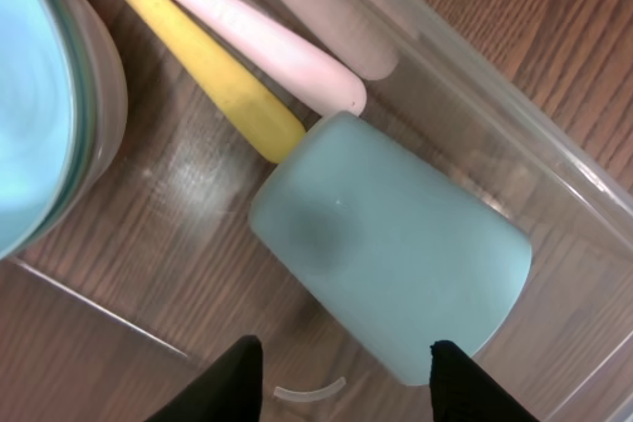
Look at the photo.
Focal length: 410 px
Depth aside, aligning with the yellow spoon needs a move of 3.8 centimeters to the left and 3.3 centimeters up.
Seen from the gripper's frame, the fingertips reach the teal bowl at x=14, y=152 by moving 13.2 centimeters to the left, 2.2 centimeters up and 8.2 centimeters forward.
